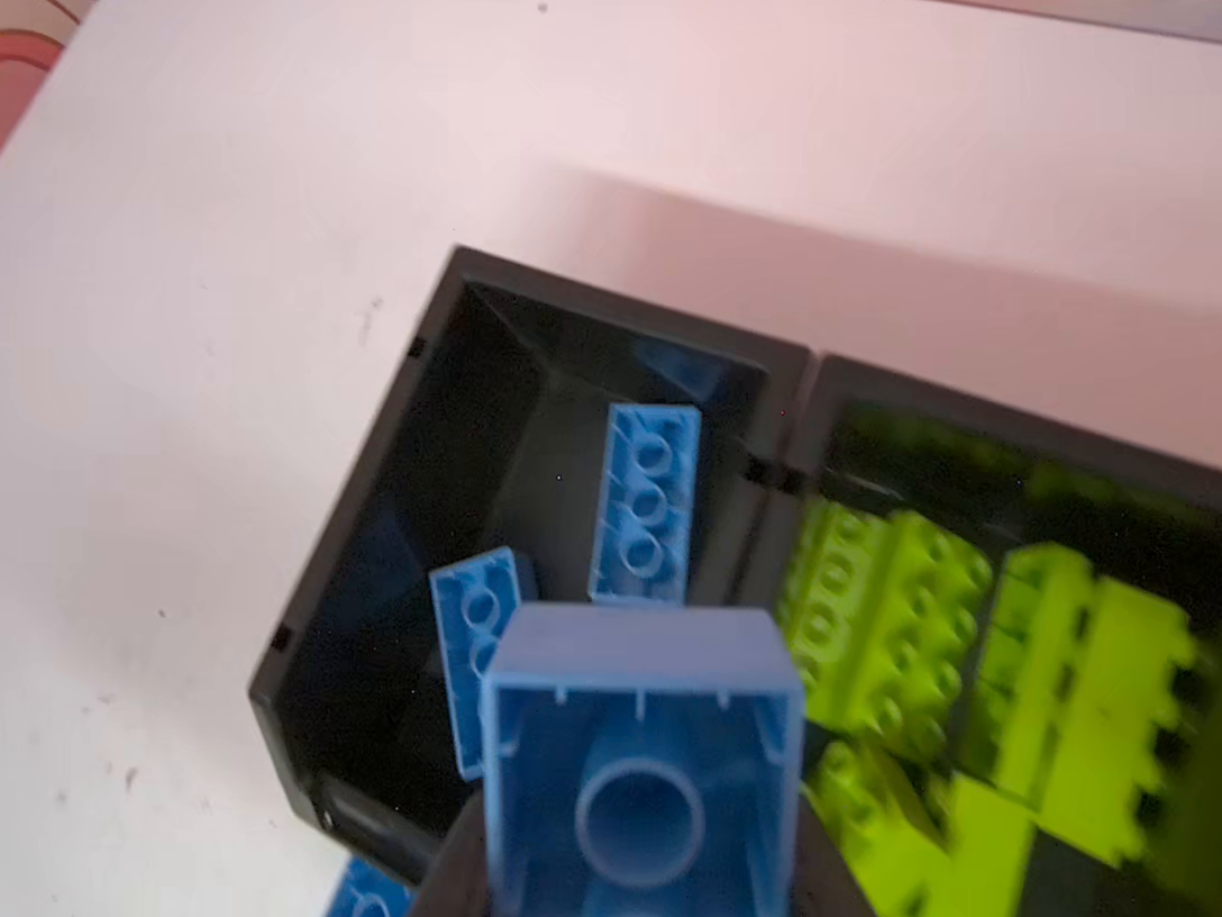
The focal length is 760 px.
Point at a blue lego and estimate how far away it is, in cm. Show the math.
Position in the image: (643, 902)
Edge pixels: (489, 843), (794, 843)
Span in the image = 794 - 489 = 305 px
Real span: about 3.1 cm
Distance = focal length * real span / span in the image = 760 * 3.1 / 305 = 7.7 cm
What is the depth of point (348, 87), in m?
0.40
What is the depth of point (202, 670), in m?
0.32
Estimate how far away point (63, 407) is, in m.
0.38
